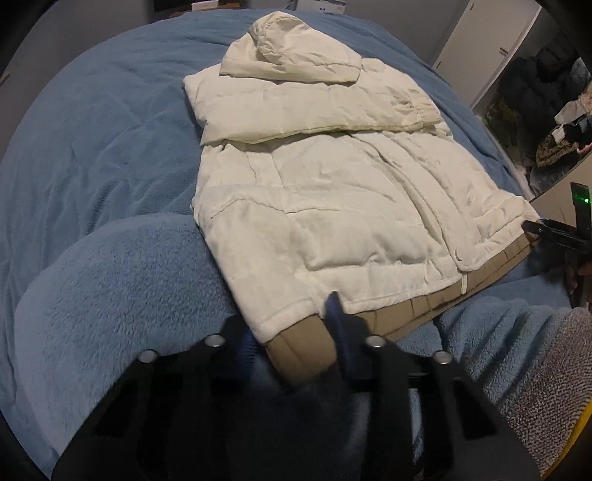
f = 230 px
Input: Need the closer of point (355,278) and point (167,155) to the camera. Answer in a sentence.
Output: Comparing point (355,278) and point (167,155), the smaller distance from the camera belongs to point (355,278).
Input: Is point (384,237) more remote from the camera than point (209,236)?
Output: Yep
Input: Need depth of point (371,368) from the camera. Answer in a sentence.
Output: Seen from the camera, point (371,368) lies at a depth of 2.6 inches.
Input: Looking at this photo, what's the depth of point (383,134)? Answer in a sentence.
Output: Point (383,134) sits 12.2 inches from the camera.
Input: How far does the camera sit from point (277,168)? Answer in a sentence.
Output: The distance between the lens and point (277,168) is 10.2 inches.
Input: Let me check the distance from point (384,237) to point (355,278). Answer in a sentence.
Output: Point (355,278) lies at a distance from point (384,237) of about 1.5 inches.
Input: Distance of point (167,155) relative to point (277,168)? Answer in a sentence.
Output: The 3D distance between point (277,168) and point (167,155) comes to 6.8 inches.
Input: Point (383,134) is how far from point (371,368)? Answer in a sentence.
Output: In the real scene, point (371,368) and point (383,134) are separated by 13.5 inches, point to point.
